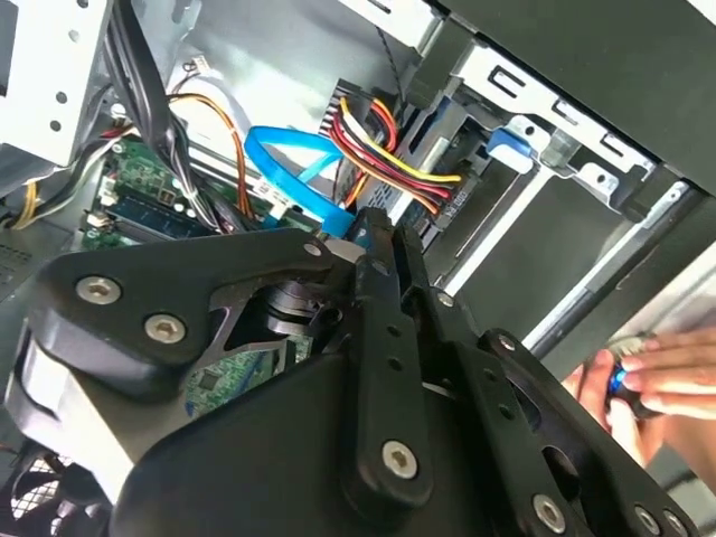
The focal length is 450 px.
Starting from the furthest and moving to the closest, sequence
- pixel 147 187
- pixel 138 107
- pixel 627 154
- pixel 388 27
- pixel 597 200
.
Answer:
pixel 147 187
pixel 597 200
pixel 138 107
pixel 627 154
pixel 388 27

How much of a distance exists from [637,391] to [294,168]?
1.159 ft

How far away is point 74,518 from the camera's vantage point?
0.31 m

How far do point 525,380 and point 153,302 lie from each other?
84 millimetres

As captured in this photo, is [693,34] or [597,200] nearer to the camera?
[693,34]

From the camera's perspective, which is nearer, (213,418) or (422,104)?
(213,418)

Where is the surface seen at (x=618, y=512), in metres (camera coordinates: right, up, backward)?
(0.046, -0.043, -0.077)

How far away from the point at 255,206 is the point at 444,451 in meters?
0.23

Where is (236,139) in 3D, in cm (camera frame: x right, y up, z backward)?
(-7.6, 8.1, -28.3)

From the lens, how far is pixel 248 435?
0.06 meters

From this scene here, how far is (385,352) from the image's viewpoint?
0.08 m

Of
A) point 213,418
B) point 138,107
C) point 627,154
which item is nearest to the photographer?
point 213,418

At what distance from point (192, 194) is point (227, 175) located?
0.260ft

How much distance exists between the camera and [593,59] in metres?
0.13

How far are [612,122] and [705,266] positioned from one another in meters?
0.34

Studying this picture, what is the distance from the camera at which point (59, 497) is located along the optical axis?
31.1 cm

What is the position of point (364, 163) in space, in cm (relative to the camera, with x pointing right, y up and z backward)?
(0.3, 3.9, -16.9)

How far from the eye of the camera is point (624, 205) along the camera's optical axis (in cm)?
16.2

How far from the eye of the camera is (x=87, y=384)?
0.07m

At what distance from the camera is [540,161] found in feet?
0.54

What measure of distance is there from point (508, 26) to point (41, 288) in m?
0.13

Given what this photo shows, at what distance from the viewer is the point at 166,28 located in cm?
21.9

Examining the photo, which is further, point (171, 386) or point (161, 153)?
point (161, 153)
